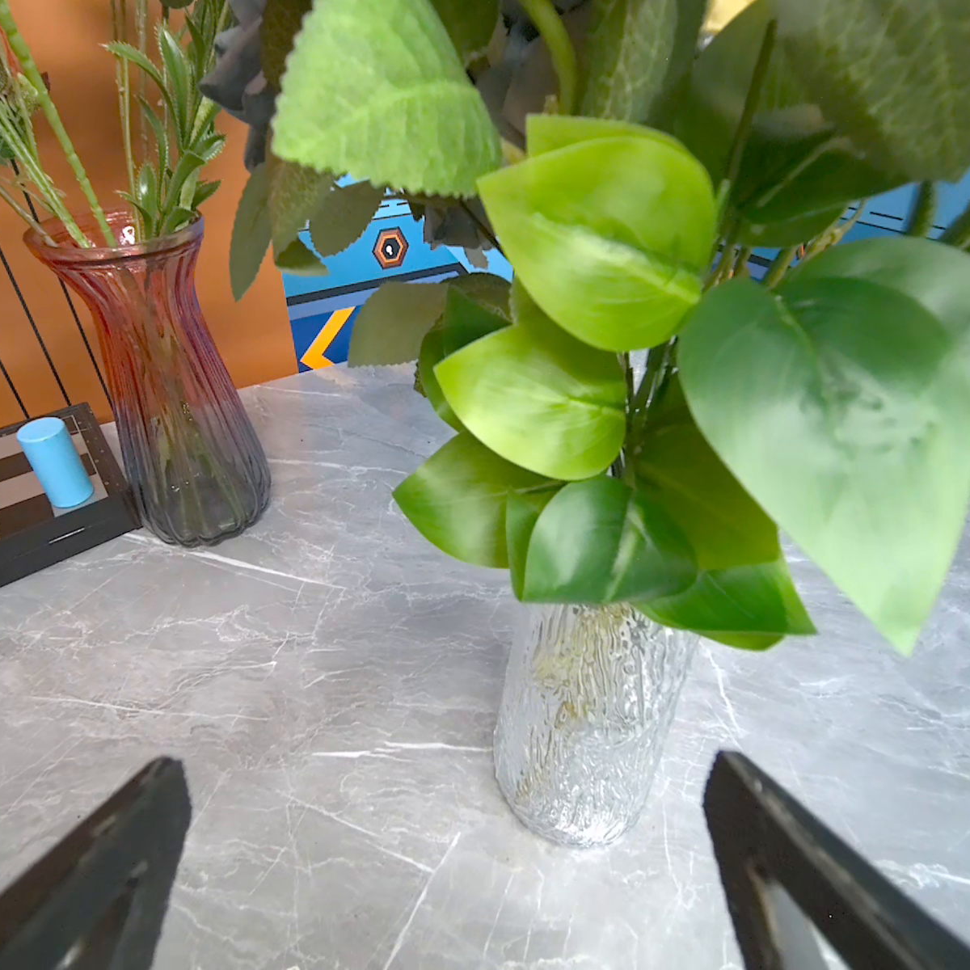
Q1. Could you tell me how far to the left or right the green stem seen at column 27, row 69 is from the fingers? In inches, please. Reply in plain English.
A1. 7.7in left to line up with the green stem seen at column 27, row 69.

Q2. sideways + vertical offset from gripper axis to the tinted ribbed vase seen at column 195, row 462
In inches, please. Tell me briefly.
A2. The gripper should go 7.4in left and 3.3in down.

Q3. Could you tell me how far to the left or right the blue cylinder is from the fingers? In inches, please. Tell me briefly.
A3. 11.1in left to line up with the blue cylinder.

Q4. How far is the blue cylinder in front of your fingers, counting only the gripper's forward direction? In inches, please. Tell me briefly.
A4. 11.2in ahead.

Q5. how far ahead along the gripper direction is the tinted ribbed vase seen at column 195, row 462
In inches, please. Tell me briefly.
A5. 11.7in.

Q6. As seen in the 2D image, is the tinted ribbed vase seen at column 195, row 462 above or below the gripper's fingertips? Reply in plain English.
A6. In the 2D image, the tinted ribbed vase seen at column 195, row 462 is above the gripper's fingertips.

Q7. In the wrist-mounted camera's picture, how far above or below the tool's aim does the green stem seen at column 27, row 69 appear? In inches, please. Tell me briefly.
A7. About 5.2in up.

